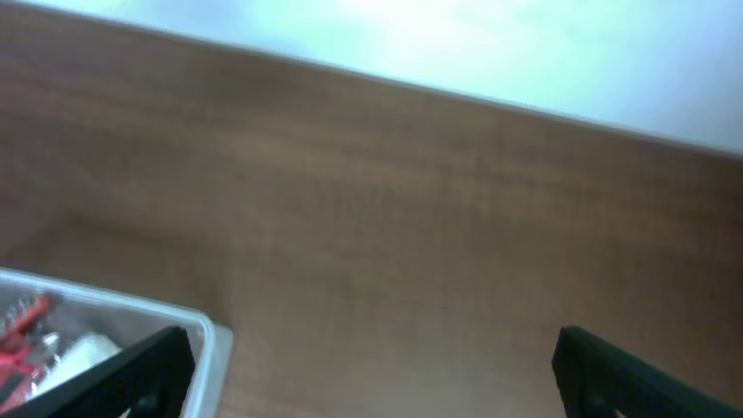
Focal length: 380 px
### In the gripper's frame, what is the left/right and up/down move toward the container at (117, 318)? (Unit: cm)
25.2 to the left; 18.5 down

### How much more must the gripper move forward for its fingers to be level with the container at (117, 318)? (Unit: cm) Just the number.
22.0

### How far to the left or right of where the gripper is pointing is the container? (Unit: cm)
25.2 to the left

